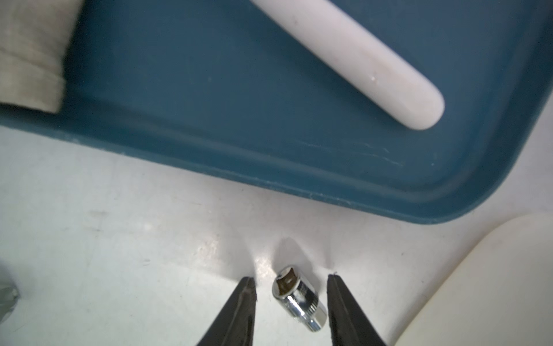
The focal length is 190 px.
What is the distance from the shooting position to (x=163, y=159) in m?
0.069

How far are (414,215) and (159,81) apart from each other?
0.387 ft

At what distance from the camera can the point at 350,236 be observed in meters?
0.100

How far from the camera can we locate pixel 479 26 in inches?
3.12

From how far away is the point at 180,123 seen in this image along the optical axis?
75 mm

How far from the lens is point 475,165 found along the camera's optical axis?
93 millimetres

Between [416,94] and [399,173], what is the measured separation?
35mm

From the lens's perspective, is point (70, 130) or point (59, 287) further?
point (59, 287)

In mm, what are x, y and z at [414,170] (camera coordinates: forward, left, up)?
(93, -62, 1)

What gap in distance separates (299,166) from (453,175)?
77 mm

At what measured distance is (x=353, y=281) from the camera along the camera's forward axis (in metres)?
0.107

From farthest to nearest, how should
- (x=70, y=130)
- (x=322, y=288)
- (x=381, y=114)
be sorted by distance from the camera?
(x=322, y=288) → (x=381, y=114) → (x=70, y=130)

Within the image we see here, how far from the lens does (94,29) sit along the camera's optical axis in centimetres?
6.4

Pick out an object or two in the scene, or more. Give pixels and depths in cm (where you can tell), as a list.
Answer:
- small chrome socket (297,301): 9.1 cm
- cloth (30,54)
- white rod (358,60): 6.4 cm
- dark-blue tray (209,105): 7.5 cm

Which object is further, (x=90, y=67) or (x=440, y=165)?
(x=440, y=165)

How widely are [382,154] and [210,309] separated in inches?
4.42

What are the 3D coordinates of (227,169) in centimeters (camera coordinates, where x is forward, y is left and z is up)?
(7.4, 2.1, 0.1)

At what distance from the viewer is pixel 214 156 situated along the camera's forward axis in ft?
0.251
